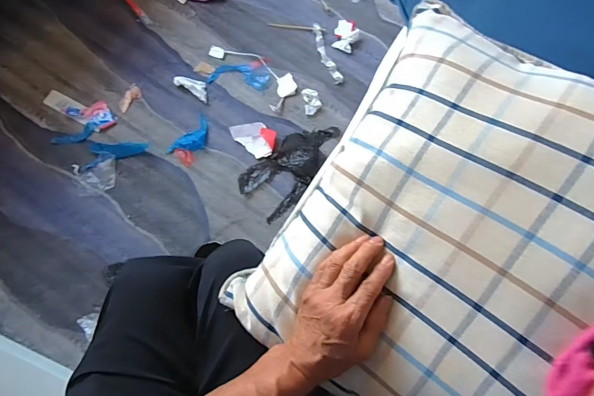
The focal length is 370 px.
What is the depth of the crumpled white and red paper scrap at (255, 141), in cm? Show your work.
Opposite edges: (231, 135), (276, 135)
Real span ≈ 13.4 cm
Span in pixels = 276 - 231 = 45 px
Distance from the camera = focal length × real span / span in pixels = 370 × 13.4 / 45 = 110.2 cm
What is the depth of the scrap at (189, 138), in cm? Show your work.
Opposite edges: (167, 153), (205, 118)
Real span ≈ 15.1 cm
Span in pixels = √((205 - 167)² + (153 - 118)²) = 52 px
Distance from the camera = focal length × real span / span in pixels = 370 × 15.1 / 52 = 107.4 cm
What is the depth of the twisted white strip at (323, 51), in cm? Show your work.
Opposite edges: (313, 24), (340, 85)
Real span ≈ 20.9 cm
Span in pixels = √((340 - 313)² + (85 - 24)²) = 67 px
Distance from the camera = focal length × real span / span in pixels = 370 × 20.9 / 67 = 115.4 cm
